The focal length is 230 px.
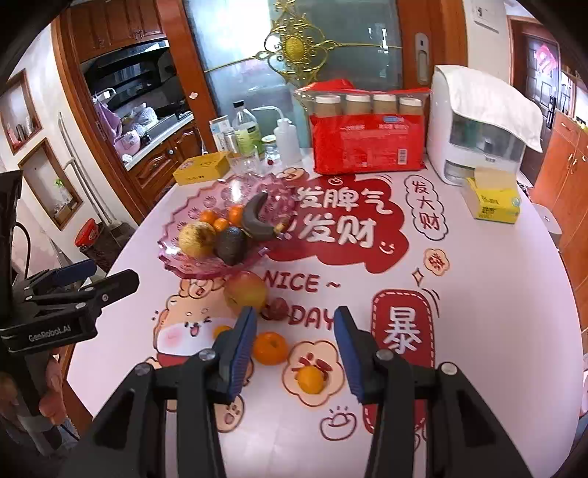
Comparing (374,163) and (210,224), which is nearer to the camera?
(210,224)

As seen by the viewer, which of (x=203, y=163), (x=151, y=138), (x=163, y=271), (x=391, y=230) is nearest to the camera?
(x=391, y=230)

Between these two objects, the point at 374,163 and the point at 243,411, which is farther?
the point at 374,163

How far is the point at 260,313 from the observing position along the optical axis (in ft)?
1.08

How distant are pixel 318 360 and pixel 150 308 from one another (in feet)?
1.08

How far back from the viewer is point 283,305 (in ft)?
1.01

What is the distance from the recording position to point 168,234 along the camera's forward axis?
0.40m

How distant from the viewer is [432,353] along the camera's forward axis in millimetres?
243

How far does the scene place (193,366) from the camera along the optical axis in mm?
69

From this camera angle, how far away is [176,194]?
0.63 meters

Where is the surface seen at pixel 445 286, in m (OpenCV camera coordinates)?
(0.243, 0.054, 0.300)

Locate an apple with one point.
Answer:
[245,291]

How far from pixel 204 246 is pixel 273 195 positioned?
16.9 cm

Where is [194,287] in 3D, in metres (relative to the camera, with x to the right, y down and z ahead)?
(-0.184, 0.063, 0.383)

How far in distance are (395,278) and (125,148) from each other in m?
1.60

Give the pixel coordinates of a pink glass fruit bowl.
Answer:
(173, 254)

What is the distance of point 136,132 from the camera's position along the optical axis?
1.09m

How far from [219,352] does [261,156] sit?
0.65 meters

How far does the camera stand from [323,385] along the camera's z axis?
24.9cm
